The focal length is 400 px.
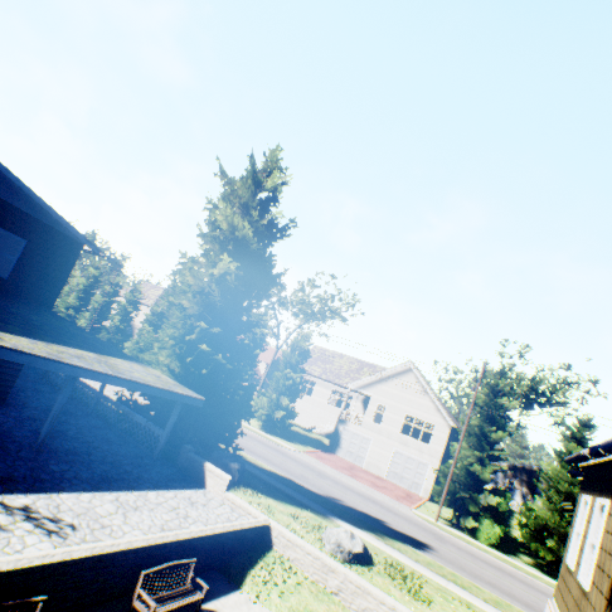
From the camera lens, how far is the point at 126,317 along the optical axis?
54.3m

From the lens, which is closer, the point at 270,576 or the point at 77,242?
the point at 270,576

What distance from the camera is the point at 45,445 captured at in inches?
496

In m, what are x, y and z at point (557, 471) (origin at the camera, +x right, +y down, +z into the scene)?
(17.12, 11.41, 29.32)

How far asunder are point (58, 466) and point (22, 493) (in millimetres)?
2388

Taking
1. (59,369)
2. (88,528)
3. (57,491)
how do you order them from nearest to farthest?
(88,528), (57,491), (59,369)

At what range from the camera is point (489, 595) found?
1731cm

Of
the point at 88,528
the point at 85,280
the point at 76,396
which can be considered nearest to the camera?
the point at 88,528

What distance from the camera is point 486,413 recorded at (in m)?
31.7

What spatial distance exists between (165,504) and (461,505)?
25.5 metres

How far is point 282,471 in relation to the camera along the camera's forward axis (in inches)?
966

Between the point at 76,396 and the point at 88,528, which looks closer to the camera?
the point at 88,528

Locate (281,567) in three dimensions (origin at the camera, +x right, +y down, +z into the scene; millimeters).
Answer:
(-806, 8215, 12604)

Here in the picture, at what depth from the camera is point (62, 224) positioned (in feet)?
48.4

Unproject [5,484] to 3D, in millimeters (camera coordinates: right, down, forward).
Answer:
(-7319, 4348, 9181)

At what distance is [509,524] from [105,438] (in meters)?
37.7

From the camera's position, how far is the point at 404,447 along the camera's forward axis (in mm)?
38520

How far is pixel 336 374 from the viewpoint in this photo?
5025cm

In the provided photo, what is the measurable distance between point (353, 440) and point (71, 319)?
4484cm

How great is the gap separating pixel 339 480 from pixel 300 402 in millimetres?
20135

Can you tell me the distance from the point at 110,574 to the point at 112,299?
53.9 m

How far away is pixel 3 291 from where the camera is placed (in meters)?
13.9

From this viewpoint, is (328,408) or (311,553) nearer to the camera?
(311,553)
